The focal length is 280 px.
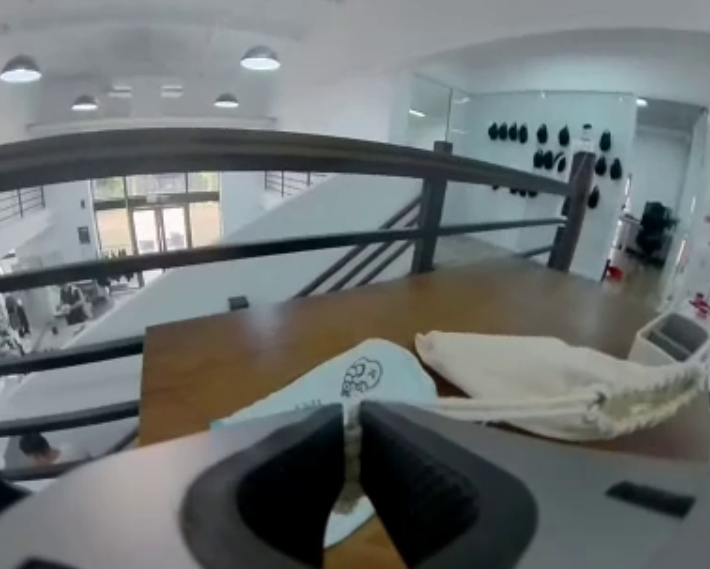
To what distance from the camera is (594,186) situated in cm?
283.4

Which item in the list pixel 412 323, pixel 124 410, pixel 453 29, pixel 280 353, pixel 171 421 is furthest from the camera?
pixel 453 29

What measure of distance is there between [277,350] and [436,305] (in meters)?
0.296

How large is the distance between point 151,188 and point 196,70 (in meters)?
2.552

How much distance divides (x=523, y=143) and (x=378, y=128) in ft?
7.006

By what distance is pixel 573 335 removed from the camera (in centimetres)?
43.0

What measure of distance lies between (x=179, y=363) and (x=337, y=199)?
2.149 metres

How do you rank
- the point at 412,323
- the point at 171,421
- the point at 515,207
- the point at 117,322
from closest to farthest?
1. the point at 171,421
2. the point at 412,323
3. the point at 117,322
4. the point at 515,207

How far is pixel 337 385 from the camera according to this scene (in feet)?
0.835

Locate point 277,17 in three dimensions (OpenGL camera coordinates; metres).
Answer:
(-1.221, 4.246, -3.322)

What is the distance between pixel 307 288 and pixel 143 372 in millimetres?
2083

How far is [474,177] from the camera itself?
2.750 feet

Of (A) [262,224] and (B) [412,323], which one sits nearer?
(B) [412,323]

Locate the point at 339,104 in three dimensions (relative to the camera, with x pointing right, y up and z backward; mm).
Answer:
(-239, 2856, -3968)

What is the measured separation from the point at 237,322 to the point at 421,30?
136.48 inches

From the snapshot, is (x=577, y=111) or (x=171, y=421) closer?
(x=171, y=421)

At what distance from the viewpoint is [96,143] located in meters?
0.311

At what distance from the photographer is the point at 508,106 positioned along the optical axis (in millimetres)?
3481

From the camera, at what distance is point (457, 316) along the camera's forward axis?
1.556ft

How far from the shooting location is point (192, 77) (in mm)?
4234

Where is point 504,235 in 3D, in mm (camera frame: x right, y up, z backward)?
(2282, 725, -4001)

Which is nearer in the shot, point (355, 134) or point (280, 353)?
point (280, 353)

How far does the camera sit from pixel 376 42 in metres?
2.866
